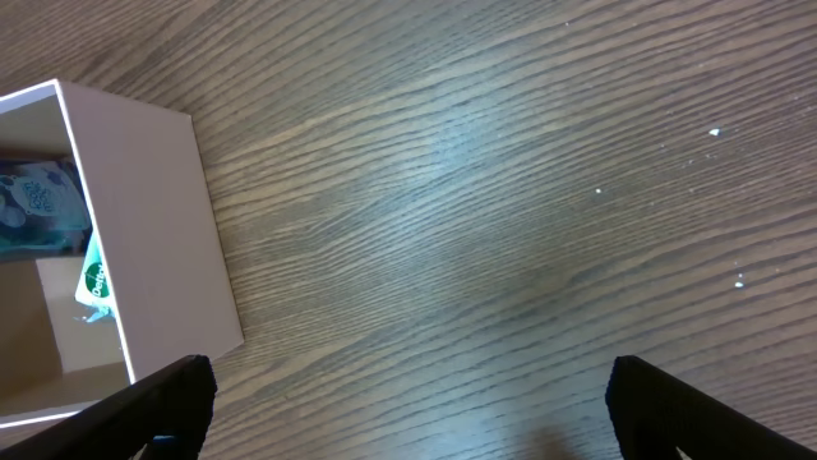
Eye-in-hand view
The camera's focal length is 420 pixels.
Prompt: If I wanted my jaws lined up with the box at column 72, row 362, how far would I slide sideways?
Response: Left: 29.5 cm.

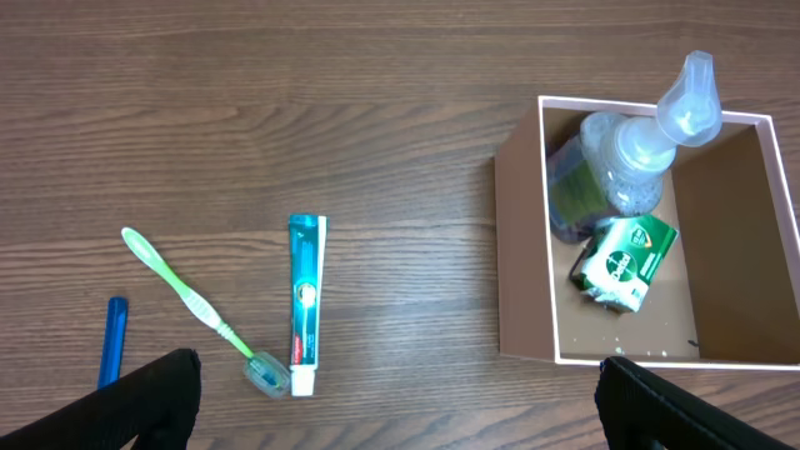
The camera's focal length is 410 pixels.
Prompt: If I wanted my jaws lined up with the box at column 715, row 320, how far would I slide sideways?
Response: Right: 27.0 cm.

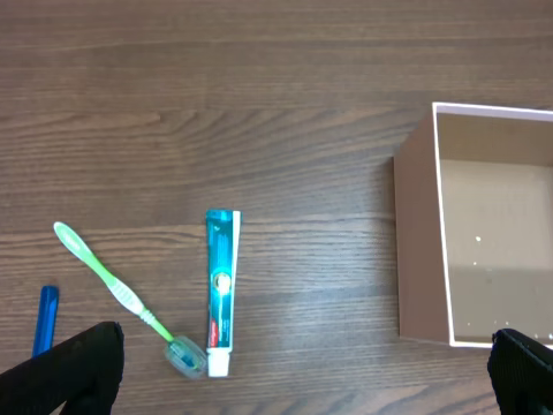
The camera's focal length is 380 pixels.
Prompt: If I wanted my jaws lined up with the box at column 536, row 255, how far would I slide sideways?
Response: Right: 23.3 cm.

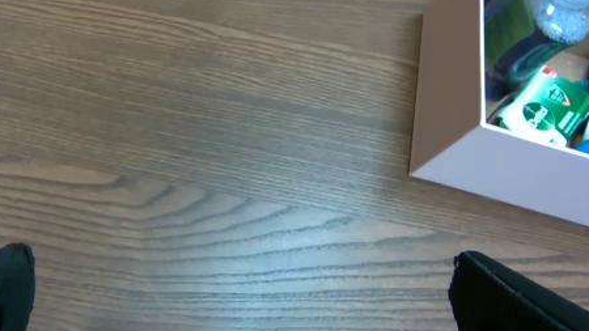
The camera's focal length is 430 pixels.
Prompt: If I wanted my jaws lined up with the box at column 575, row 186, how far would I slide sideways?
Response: Right: 23.2 cm.

